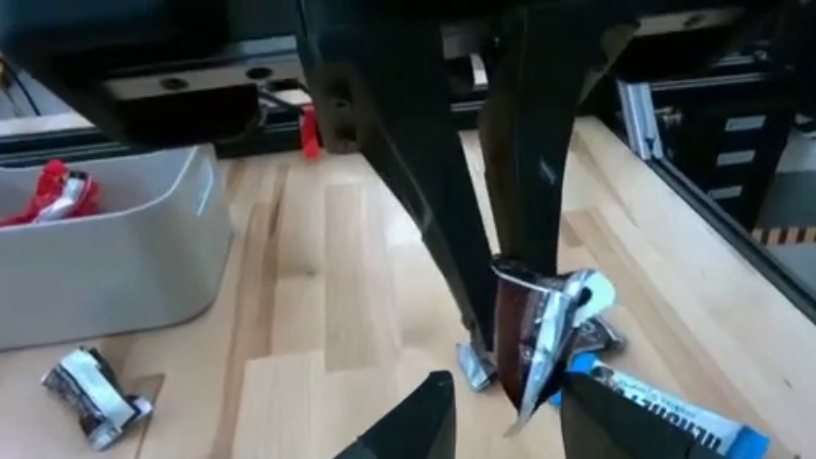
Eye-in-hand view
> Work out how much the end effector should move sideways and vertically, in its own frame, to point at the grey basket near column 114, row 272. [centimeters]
Left by 19.7 centimeters / down by 2.8 centimeters.
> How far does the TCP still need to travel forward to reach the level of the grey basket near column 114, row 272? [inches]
~6.9 inches.
